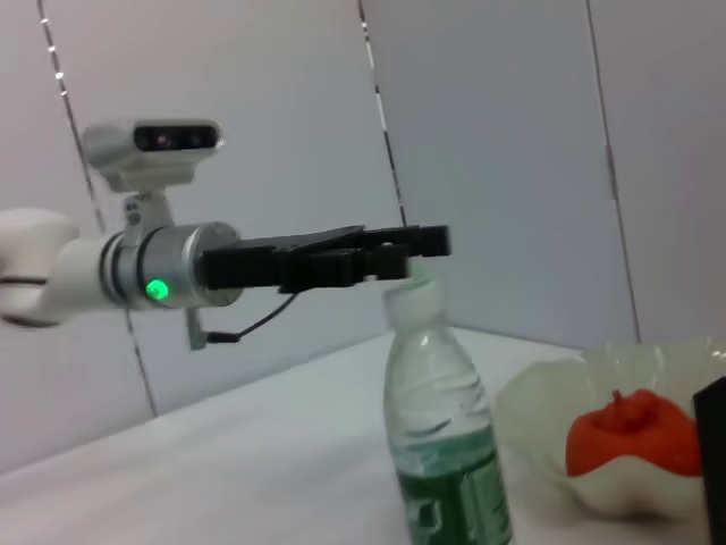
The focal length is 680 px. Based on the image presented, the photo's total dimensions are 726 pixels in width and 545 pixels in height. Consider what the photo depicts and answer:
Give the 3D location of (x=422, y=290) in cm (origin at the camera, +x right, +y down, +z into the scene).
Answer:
(2.8, 0.9, 36.7)

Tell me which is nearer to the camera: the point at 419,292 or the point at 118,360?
the point at 419,292

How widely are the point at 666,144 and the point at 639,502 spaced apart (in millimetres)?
322

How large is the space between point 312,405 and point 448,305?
281mm

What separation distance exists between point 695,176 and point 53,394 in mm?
721

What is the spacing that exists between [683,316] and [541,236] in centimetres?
18.2

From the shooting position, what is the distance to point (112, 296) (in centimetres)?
48.5

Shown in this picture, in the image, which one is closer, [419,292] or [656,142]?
[419,292]

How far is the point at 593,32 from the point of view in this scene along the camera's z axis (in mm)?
624

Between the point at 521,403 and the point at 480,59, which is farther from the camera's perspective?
the point at 480,59

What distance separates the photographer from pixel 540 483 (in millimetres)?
501

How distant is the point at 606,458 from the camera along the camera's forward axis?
42.1cm

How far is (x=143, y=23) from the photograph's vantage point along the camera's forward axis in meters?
0.819

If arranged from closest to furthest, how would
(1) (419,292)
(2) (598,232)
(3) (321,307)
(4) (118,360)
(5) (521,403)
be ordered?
(1) (419,292)
(5) (521,403)
(2) (598,232)
(4) (118,360)
(3) (321,307)

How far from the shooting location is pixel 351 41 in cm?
94.0

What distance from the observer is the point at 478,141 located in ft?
2.653

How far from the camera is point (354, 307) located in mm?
993

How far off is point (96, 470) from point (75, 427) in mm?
117

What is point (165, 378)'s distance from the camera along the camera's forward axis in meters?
0.880

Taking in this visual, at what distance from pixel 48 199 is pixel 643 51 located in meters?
0.639

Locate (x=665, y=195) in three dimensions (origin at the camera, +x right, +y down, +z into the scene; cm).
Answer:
(25.9, -6.9, 60.9)

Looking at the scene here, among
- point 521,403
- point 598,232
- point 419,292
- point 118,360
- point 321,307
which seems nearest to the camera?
point 419,292

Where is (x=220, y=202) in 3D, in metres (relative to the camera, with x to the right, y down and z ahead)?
(-0.193, -0.092, 0.883)
